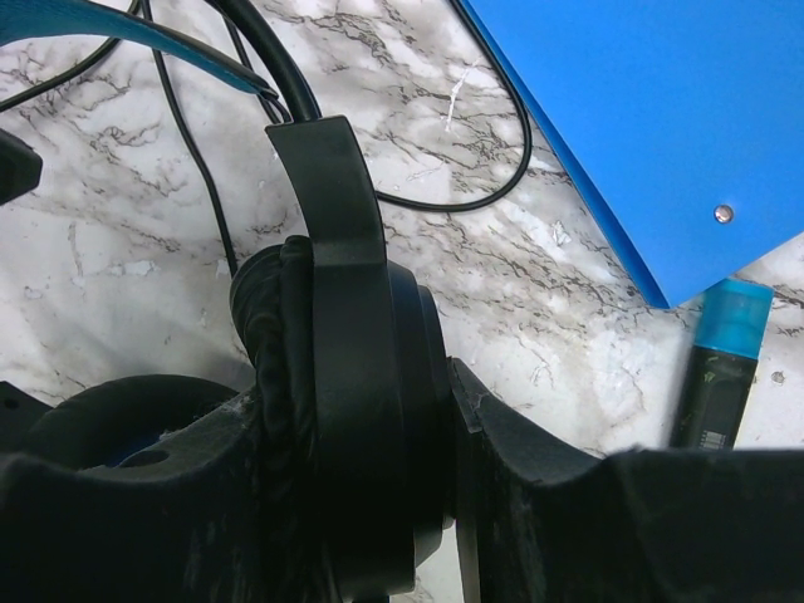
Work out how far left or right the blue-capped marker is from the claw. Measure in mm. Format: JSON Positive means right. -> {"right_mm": 144}
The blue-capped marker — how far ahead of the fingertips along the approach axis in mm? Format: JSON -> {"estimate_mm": 34}
